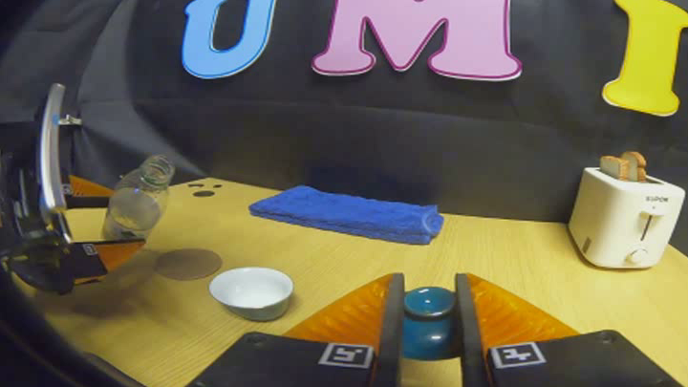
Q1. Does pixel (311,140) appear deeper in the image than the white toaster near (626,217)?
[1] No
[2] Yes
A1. [2] Yes

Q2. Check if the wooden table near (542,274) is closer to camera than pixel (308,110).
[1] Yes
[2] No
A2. [1] Yes

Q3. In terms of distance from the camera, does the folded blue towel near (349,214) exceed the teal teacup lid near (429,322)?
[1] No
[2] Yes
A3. [2] Yes

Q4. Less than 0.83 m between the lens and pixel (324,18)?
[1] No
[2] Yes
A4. [2] Yes

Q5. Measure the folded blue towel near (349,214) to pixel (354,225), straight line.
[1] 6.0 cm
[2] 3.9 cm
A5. [2] 3.9 cm

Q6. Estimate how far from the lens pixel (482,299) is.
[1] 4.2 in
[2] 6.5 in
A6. [1] 4.2 in

